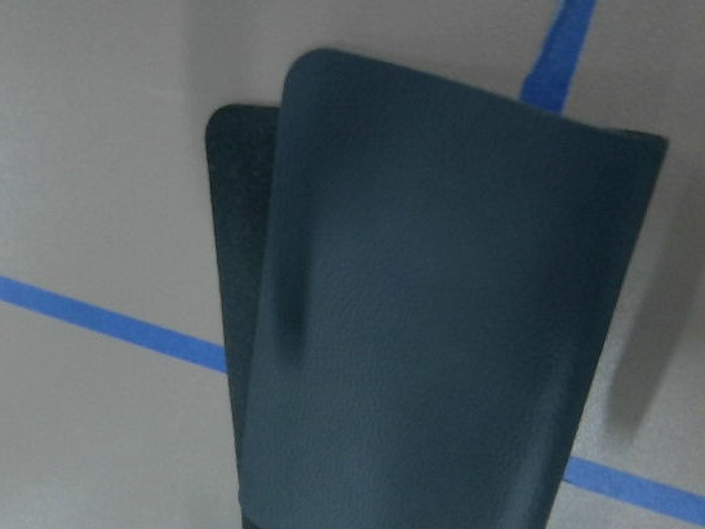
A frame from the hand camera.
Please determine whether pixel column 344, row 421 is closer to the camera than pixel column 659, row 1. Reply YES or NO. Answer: NO.
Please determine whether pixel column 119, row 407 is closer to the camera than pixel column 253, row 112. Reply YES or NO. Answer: NO.
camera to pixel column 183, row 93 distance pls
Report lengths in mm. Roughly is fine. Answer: Around 159 mm.
